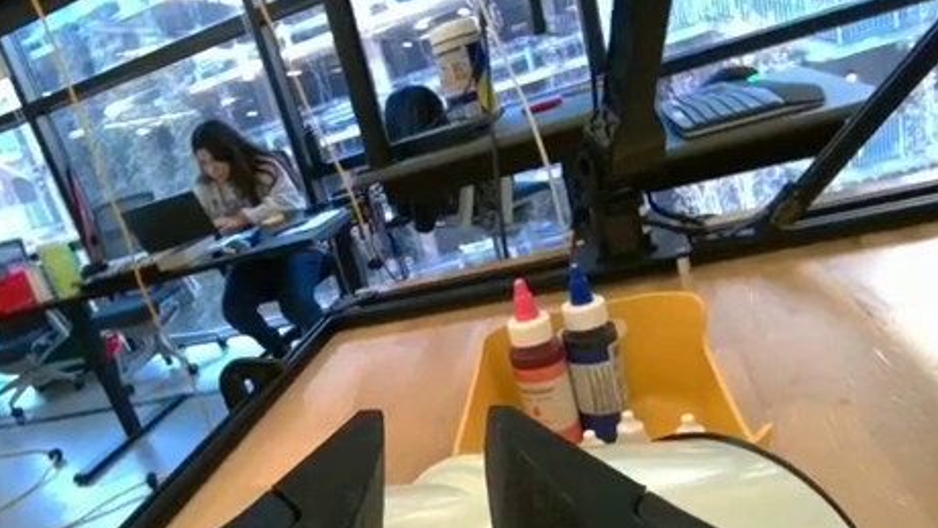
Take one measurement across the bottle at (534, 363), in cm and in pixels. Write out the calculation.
Actual size ≈ 3.5 cm
Edge pixels: (512, 368), (564, 357)
Size in the image = sqrt((564 - 512)^2 + (368 - 357)^2) = 53 px
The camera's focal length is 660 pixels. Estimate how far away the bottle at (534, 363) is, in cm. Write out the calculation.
Depth = focal length * actual size / size in the image = 660 * 3.5 / 53 = 43.6 cm
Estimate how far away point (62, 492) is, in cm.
270.4
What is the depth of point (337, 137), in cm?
345.8
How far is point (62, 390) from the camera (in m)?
4.085
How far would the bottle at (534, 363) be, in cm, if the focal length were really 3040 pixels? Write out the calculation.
Depth = focal length * actual size / size in the image = 3040 * 3.5 / 53 = 200.8 cm
